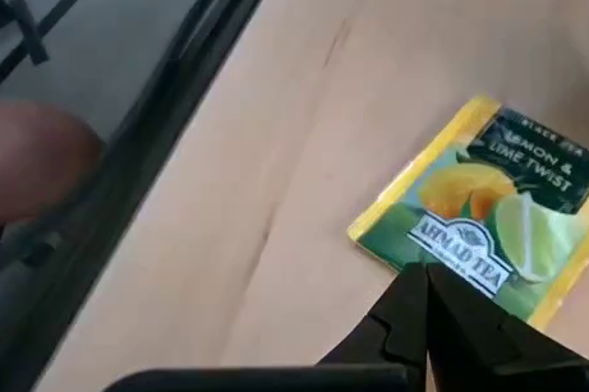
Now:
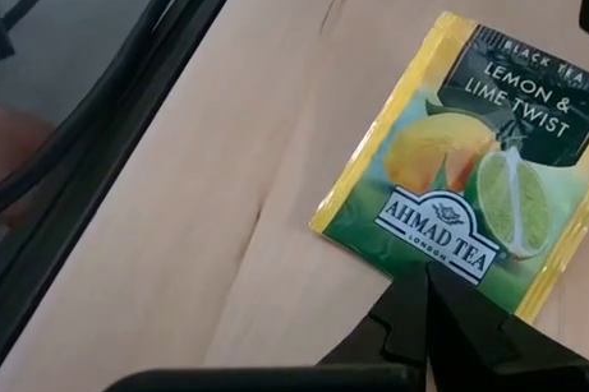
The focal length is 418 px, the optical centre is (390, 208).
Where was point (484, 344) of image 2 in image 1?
on the gripper
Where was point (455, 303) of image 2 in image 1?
on the gripper
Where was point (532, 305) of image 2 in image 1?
hidden
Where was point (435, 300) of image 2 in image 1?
on the gripper
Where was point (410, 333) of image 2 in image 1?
on the gripper
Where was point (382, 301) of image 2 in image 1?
on the gripper
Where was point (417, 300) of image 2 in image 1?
on the gripper
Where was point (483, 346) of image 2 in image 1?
on the gripper
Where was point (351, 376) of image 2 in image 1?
on the gripper
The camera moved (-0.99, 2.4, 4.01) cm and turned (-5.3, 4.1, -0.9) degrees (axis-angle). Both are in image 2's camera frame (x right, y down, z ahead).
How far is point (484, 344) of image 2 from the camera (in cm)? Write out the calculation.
Same point in image 1: it moves with the camera, so can't triangulate
Depth ≈ 6.4 cm
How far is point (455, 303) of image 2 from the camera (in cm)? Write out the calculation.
Same point in image 1: it moves with the camera, so can't triangulate
Depth ≈ 7.9 cm
